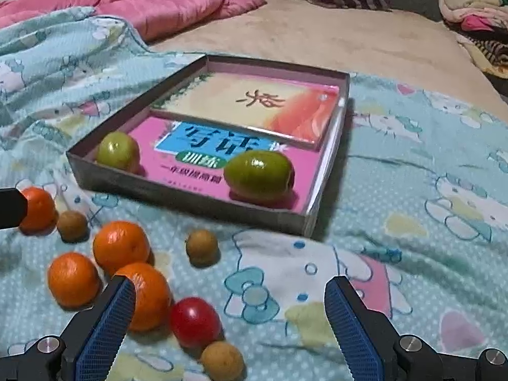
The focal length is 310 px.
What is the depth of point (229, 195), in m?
0.26
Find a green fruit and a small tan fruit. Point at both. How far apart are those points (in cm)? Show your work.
Green fruit: at (259, 177), depth ≈ 22.6 cm
Small tan fruit: at (73, 229), depth ≈ 22.4 cm
Gap across the image ≈ 15.0 cm
Depth gap = 22.6 - 22.4 = 0.2 cm
Total distance = sqrt(gap across the image^2 + depth gap^2) = sqrt(15.0^2 + 0.2^2) = 15.0 cm
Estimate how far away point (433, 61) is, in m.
0.60
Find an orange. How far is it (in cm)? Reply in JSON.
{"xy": [73, 280], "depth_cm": 18.2}
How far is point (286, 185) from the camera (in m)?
0.23
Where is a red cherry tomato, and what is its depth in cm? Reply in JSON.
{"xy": [194, 321], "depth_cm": 16.3}
